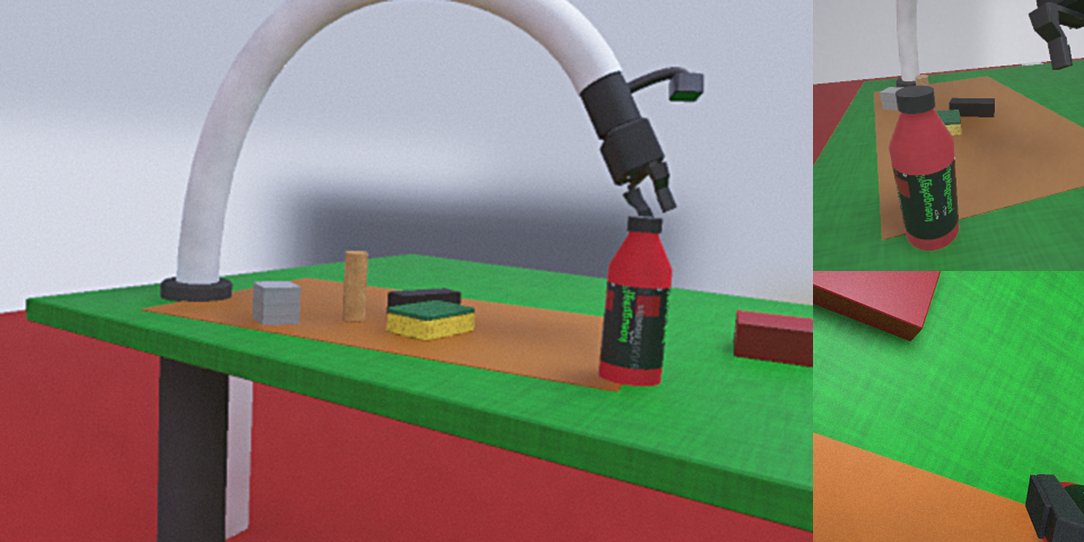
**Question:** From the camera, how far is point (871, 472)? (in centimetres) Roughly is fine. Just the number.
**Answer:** 27

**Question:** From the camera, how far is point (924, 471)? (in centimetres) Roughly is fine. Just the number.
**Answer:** 28

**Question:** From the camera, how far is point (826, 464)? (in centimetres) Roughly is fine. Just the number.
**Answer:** 26

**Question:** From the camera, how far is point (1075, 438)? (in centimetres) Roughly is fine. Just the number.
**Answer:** 32

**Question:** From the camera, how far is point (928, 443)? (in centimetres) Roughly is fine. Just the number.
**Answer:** 28

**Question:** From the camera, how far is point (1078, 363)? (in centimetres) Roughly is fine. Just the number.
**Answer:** 33

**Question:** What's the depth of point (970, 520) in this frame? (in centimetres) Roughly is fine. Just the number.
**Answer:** 29

